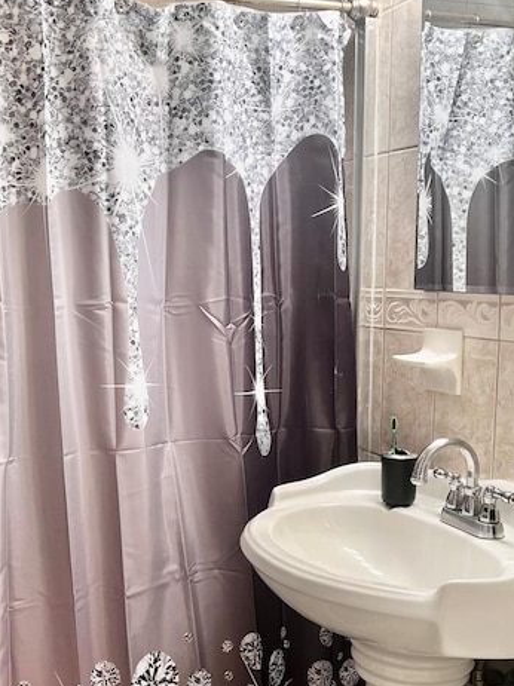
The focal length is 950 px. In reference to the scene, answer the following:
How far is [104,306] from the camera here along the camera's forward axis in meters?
1.91

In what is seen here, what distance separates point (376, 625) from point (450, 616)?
0.39 feet

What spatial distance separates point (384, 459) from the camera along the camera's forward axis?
1926 mm

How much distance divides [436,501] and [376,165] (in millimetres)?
758

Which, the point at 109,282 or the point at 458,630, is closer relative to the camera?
the point at 458,630

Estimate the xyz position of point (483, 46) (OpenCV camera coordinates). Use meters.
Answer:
(0.41, -0.54, 1.79)

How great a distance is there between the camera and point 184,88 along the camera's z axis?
6.47 feet

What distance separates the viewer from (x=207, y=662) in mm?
2064

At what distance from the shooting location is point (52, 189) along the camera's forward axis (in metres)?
1.85

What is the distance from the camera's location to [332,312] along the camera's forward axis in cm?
216

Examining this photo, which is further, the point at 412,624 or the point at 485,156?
the point at 485,156

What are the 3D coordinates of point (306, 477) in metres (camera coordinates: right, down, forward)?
(0.11, 0.31, 2.18)

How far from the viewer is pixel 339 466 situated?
2.15 meters

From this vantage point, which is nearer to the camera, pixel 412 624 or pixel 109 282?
pixel 412 624

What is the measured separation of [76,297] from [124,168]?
271 millimetres

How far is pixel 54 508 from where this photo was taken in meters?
1.90

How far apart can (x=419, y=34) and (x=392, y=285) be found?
51 centimetres

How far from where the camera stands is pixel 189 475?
2.04 meters

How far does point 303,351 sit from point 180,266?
0.35 meters

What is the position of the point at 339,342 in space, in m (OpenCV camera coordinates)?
(0.19, 0.00, 2.16)

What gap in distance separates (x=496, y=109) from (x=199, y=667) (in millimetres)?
1301
